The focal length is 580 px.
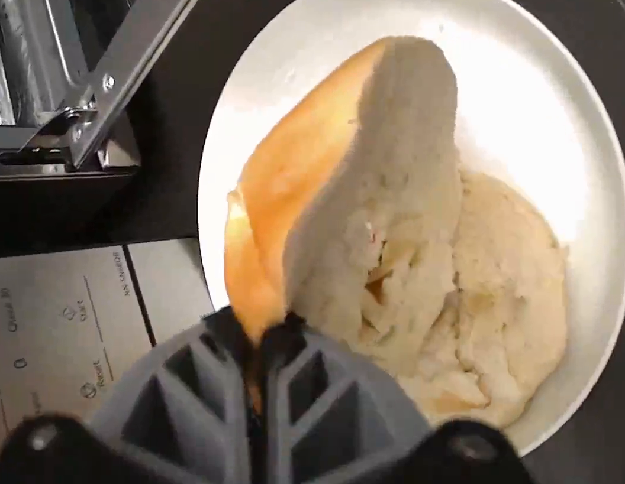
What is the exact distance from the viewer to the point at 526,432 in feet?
0.592

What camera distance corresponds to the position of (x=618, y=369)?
0.178m

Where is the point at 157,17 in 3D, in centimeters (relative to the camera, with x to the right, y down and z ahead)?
(-5.5, -8.0, 19.5)

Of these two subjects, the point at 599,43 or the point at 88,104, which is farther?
the point at 88,104

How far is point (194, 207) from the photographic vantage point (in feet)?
0.989

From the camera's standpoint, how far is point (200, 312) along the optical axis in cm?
26.3

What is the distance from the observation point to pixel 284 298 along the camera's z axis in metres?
0.122

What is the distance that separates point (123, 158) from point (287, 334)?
19.0 cm

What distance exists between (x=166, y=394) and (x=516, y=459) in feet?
0.178

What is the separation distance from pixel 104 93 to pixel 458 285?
0.522ft

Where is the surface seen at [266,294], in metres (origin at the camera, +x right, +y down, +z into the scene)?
(-0.009, 0.011, 0.123)

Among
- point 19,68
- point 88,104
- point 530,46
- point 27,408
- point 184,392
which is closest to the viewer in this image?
point 184,392

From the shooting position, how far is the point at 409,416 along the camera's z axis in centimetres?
9.2

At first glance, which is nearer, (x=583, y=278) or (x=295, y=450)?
(x=295, y=450)

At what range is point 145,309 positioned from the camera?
0.802 ft

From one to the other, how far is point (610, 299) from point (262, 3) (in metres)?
0.193

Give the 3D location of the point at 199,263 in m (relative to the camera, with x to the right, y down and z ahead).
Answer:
(-0.053, 0.011, 0.275)

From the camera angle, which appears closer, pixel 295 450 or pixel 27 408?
pixel 295 450

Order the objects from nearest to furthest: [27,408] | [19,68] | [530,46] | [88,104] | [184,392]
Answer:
1. [184,392]
2. [530,46]
3. [27,408]
4. [88,104]
5. [19,68]

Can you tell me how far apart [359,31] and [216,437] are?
0.558ft

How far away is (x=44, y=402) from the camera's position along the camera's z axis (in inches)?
7.87

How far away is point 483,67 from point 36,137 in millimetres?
194

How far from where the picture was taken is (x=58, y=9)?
0.877ft
